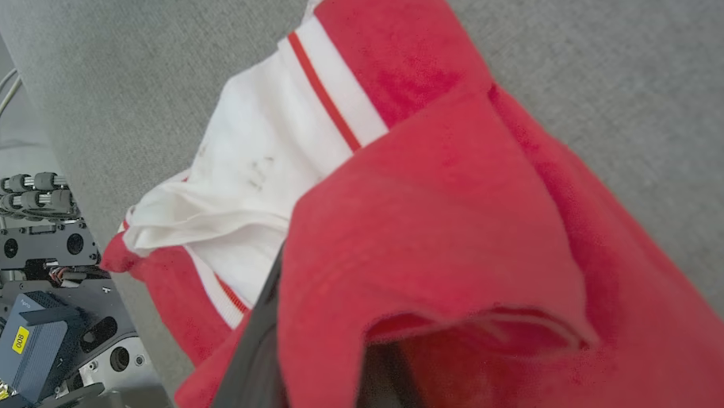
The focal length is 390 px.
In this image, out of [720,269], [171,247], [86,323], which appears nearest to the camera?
[720,269]

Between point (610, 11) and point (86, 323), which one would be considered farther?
point (86, 323)

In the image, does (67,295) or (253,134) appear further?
(67,295)

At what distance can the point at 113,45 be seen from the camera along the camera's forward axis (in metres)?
0.18

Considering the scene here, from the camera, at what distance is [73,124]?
18.6 centimetres

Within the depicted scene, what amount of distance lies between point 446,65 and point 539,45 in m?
0.03

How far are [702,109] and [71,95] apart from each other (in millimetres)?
264

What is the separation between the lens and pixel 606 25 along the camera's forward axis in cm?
13.5

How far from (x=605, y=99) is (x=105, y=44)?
0.22 metres

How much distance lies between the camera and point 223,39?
0.17m

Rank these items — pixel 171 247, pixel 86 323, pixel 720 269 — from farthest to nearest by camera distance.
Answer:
pixel 86 323
pixel 171 247
pixel 720 269

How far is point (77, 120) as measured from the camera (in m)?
0.18

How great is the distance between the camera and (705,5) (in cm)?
13.1

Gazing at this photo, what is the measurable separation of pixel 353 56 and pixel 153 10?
0.11m

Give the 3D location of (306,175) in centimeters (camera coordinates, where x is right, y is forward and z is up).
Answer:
(-2.0, 13.7, 1.0)

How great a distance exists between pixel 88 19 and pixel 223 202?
13.7 centimetres

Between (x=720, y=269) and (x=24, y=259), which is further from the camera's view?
(x=24, y=259)

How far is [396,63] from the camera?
137 mm

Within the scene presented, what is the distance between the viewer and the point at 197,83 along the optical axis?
16.7cm

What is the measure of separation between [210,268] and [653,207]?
15.1cm

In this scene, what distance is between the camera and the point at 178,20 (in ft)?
0.56

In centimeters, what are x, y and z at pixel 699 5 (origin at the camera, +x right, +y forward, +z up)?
(10.6, 13.1, 6.2)

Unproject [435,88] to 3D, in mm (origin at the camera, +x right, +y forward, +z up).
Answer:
(24, 136, 39)
